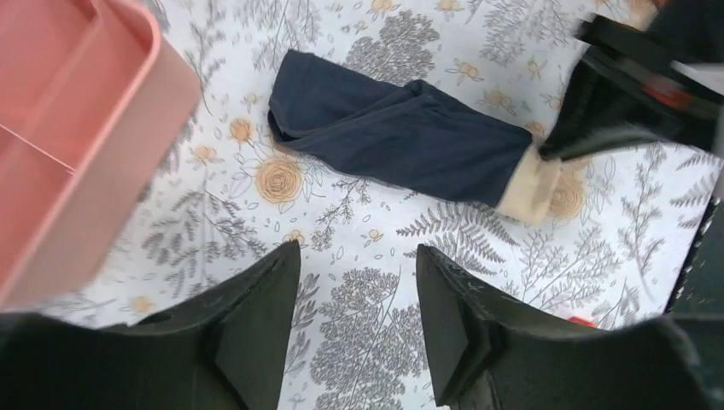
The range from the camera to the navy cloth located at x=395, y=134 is two hundred ninety-six millimetres.
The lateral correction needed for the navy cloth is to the right.
